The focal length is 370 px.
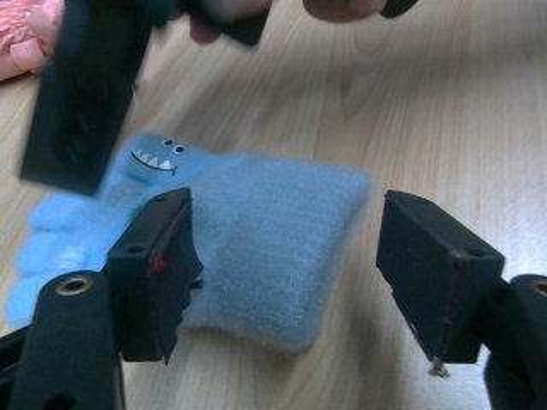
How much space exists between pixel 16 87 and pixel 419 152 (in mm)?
265

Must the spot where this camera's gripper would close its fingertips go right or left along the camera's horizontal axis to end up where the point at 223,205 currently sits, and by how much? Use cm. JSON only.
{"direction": "left", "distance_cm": 1.9}

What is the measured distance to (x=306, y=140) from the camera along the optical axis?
0.545ft

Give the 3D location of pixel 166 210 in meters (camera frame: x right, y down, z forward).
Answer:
(-0.026, 0.001, 0.088)

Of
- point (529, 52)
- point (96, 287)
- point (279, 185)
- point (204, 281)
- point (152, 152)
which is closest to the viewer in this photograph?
point (96, 287)

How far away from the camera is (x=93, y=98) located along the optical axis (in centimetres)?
11.0

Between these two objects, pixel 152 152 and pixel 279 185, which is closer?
pixel 279 185

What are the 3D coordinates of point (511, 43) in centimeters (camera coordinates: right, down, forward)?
(11.0, -7.5, 17.7)

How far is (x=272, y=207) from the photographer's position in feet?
0.399

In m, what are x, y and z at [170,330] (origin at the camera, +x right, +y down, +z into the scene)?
(-0.022, 0.027, 0.078)

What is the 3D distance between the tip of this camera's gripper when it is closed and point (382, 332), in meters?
0.043

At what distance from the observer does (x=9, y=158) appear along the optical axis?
20.3cm

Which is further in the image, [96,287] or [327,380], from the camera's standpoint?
[327,380]

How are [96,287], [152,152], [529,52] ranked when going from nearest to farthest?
[96,287] < [152,152] < [529,52]

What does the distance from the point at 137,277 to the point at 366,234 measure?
8.8 cm

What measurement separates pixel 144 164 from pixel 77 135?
0.033 metres

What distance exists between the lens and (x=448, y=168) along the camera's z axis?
144 mm

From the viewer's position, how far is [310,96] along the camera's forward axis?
183mm

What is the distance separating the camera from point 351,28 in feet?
0.685

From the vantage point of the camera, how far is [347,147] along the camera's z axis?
0.160 meters

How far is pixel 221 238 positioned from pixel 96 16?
0.067 meters

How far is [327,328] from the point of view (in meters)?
0.118

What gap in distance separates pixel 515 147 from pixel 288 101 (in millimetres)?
97

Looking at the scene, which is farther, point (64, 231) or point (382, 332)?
point (64, 231)

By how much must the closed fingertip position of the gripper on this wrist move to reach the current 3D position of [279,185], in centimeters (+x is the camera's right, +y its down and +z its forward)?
(-0.1, -1.4, 1.3)

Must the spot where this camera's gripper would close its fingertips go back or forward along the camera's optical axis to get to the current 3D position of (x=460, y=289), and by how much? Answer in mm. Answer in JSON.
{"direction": "back", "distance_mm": 44}

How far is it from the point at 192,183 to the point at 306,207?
0.047m
